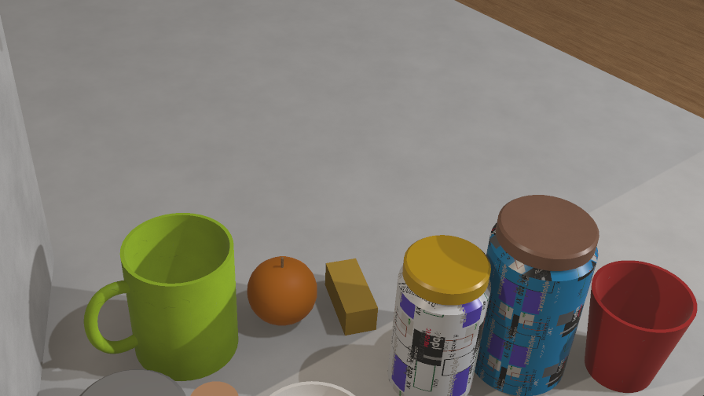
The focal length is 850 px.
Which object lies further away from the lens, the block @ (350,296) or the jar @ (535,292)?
the block
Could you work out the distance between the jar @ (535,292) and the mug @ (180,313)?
0.26 metres
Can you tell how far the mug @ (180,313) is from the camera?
0.63 metres
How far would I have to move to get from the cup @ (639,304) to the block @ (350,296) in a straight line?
0.24 metres
